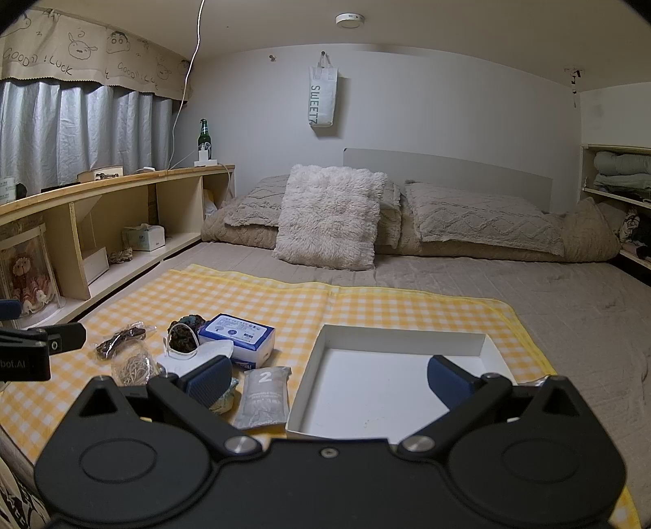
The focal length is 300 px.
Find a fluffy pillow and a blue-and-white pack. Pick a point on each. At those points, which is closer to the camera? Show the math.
Fluffy pillow: pixel (328, 217), depth: about 98.8 cm
Blue-and-white pack: pixel (252, 338), depth: about 49.9 cm
Comparison: 49.9 < 98.8
Answer: blue-and-white pack
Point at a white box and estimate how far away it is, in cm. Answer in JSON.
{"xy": [96, 263], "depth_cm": 69.1}
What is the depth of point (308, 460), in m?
0.05
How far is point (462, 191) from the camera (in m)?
1.25
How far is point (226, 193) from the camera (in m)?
1.44
